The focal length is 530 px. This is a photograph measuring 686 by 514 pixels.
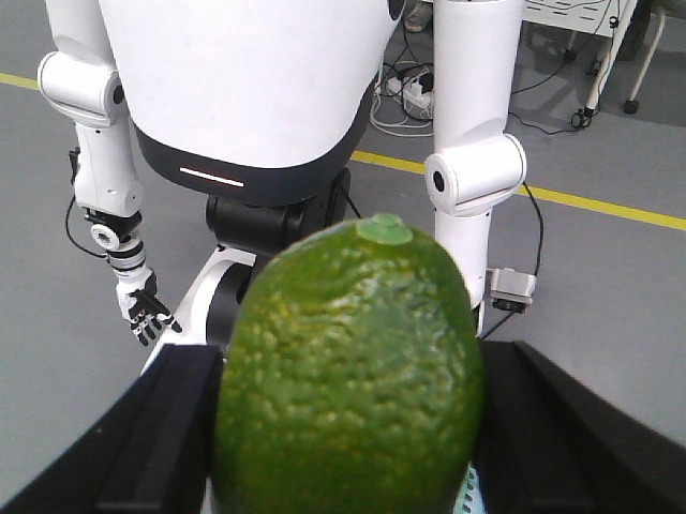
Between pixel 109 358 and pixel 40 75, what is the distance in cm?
87.8

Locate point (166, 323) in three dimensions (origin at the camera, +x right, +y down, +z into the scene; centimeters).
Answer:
(-33.6, 16.1, 101.7)

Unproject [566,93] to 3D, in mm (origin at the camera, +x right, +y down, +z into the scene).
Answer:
(997, -654, 2370)

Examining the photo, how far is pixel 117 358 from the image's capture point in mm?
1370

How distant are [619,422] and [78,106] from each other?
0.773m

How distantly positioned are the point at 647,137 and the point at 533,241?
856 millimetres

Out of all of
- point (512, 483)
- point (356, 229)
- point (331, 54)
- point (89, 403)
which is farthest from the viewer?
point (89, 403)

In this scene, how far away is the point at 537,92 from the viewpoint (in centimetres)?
236.8

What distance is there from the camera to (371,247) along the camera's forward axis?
0.098 metres

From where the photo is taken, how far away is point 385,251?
0.098 metres

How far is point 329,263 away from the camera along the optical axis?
0.098m

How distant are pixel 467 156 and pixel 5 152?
6.210 feet

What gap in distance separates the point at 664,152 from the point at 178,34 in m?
2.147

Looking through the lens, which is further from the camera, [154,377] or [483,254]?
[483,254]

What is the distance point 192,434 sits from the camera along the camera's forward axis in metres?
0.094

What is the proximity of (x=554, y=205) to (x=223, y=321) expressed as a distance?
4.389 ft

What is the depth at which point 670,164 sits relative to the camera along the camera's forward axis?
6.702 feet

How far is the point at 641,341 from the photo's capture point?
148.7 centimetres

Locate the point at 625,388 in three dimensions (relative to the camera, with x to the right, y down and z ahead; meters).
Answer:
(0.735, 0.385, 1.385)

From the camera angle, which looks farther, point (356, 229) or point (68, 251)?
point (68, 251)

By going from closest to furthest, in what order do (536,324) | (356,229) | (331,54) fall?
(356,229) → (331,54) → (536,324)

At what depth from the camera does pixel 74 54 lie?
68.2 centimetres

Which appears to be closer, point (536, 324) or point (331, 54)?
point (331, 54)
